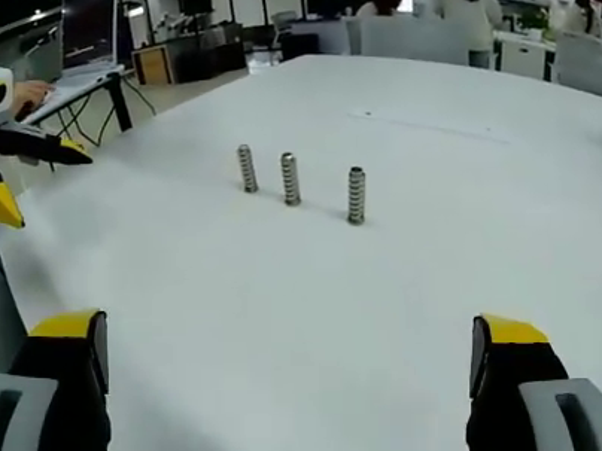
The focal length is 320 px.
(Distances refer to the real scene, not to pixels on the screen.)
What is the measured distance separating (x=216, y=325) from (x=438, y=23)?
1310 mm

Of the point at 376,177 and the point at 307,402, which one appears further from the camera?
the point at 376,177

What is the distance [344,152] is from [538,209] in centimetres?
27.0

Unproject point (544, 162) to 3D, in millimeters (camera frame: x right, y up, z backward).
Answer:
(361, 76, -356)

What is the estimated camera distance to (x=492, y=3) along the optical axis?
5.255 ft

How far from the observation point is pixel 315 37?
4.259 m

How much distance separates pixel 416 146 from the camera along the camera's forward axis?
1.397 ft

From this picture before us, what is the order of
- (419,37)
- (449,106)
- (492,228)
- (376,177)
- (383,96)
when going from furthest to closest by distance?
(419,37) > (383,96) > (449,106) > (376,177) > (492,228)

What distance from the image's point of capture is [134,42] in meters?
4.911

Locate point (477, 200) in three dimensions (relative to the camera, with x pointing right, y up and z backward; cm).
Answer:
(19.8, 2.2, -31.4)

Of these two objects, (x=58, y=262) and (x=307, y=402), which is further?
(x=58, y=262)

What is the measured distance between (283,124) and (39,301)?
0.466m

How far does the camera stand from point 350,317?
8.80 inches

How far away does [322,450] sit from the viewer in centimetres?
14.9

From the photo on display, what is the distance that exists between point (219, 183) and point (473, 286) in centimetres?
31.1

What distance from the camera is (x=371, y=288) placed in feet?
0.799

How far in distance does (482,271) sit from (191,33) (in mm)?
5737

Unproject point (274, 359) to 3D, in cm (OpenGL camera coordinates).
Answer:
(-1.7, -9.2, -20.2)

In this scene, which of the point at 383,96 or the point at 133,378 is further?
the point at 383,96

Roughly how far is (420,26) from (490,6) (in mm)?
1399

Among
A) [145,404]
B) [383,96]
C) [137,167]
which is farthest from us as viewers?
[383,96]

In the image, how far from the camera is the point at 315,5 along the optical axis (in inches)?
177.30

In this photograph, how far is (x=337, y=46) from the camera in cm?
418.9
